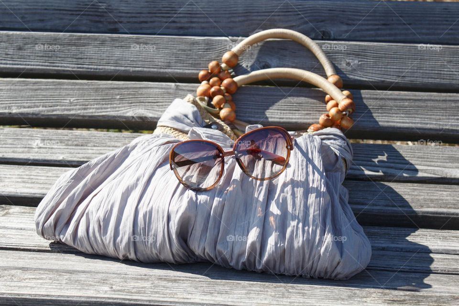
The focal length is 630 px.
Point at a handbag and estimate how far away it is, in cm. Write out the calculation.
Pixel: (221, 213)
Endpoints: (42, 201), (345, 201)
Size in the image = 345 - 42 = 303 px
Physical size ~ 32.0 cm
Distance from the camera = focal length * physical size / size in the image = 630 * 32.0 / 303 = 66.5 cm
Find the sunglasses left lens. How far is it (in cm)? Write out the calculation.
Pixel: (197, 164)
Endpoints: (172, 150), (220, 176)
Size in the image = sqrt((220 - 172)**2 + (176 - 150)**2) = 55 px
Physical size ~ 5.8 cm
Distance from the camera = focal length * physical size / size in the image = 630 * 5.8 / 55 = 66.4 cm
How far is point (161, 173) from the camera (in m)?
0.689
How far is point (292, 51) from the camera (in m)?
0.923
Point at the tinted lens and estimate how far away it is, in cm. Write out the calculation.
Pixel: (263, 153)
Endpoints: (238, 162), (287, 143)
Size in the image = sqrt((287 - 238)**2 + (162 - 143)**2) = 53 px
Physical size ~ 5.5 cm
Distance from the camera = focal length * physical size / size in the image = 630 * 5.5 / 53 = 65.4 cm
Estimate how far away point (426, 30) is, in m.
0.933
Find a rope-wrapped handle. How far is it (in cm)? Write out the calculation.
Pixel: (230, 84)
Endpoints: (199, 74), (351, 94)
Size in the image = sqrt((351 - 199)**2 + (94 - 74)**2) = 153 px
Physical size ~ 21.3 cm
Distance from the camera = focal length * physical size / size in the image = 630 * 21.3 / 153 = 87.7 cm
